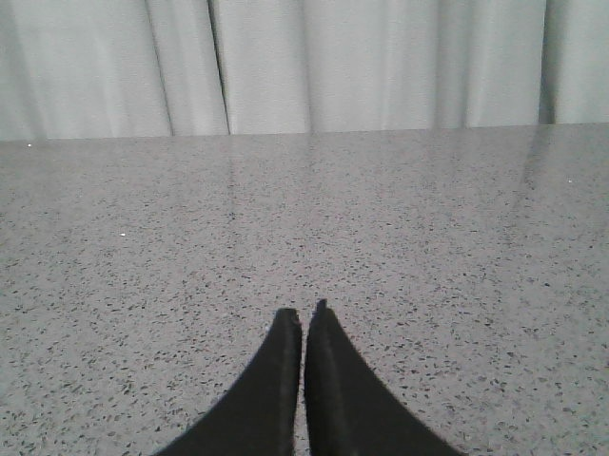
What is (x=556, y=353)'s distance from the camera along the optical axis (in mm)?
228

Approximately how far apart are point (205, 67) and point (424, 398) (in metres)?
0.475

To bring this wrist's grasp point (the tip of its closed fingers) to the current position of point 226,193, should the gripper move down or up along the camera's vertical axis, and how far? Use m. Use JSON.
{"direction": "up", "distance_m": 0.047}

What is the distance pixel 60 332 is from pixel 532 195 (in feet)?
1.200

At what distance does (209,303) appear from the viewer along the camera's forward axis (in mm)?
273

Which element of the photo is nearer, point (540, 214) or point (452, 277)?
point (452, 277)

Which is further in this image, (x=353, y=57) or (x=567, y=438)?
(x=353, y=57)

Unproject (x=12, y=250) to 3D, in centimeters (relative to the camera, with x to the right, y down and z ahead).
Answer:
(-21.0, 3.0, 34.0)

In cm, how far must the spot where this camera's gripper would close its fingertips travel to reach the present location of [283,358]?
2.9

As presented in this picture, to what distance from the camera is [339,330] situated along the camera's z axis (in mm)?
100

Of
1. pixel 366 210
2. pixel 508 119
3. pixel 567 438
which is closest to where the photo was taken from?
pixel 567 438

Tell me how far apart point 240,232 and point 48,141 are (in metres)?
0.386

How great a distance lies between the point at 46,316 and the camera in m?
0.266

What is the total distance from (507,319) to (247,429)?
221 mm

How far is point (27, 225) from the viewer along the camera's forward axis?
375mm

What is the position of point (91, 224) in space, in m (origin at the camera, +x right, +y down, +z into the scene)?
(-0.169, 0.012, 0.374)

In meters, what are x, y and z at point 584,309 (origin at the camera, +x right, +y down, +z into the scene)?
(0.153, 0.055, 0.259)

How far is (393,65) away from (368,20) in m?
0.059

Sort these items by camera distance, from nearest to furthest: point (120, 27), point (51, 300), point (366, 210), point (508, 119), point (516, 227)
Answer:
point (51, 300) → point (516, 227) → point (366, 210) → point (120, 27) → point (508, 119)

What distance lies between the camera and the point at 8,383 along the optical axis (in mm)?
221

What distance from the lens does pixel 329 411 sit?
0.073 metres

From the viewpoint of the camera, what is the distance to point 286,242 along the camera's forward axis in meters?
0.337

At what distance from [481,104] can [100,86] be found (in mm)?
477

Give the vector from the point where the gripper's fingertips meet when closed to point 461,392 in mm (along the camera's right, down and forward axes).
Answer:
(69, 48, 91)

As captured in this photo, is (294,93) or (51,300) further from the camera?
(294,93)

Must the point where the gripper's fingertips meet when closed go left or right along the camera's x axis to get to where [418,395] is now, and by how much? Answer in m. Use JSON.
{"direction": "right", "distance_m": 0.050}

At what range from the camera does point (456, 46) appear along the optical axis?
1.892 feet
